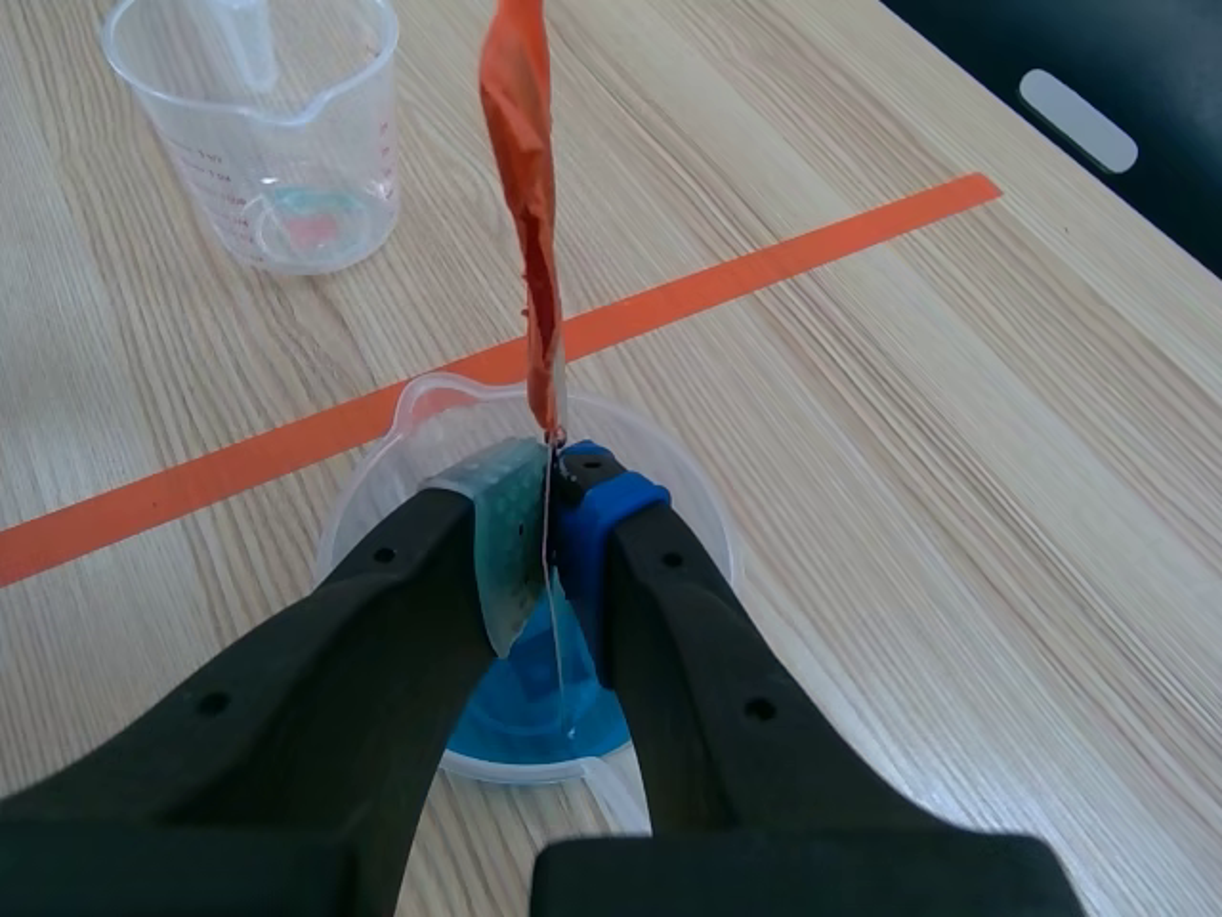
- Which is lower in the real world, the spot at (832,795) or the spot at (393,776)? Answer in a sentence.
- It's the spot at (393,776).
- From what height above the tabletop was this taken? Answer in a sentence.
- It's 0.245 metres up.
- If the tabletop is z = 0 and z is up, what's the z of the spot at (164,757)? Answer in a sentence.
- Its height is 0.179 metres.
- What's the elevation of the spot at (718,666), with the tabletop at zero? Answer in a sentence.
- It's 0.174 metres up.
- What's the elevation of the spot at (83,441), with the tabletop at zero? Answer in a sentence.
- Its height is 0.000 metres.
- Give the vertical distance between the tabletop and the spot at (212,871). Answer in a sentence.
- Its height is 0.192 metres.
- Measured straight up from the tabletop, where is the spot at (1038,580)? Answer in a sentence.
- It's 0.000 metres up.
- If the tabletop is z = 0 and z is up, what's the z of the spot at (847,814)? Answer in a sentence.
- It's 0.185 metres up.
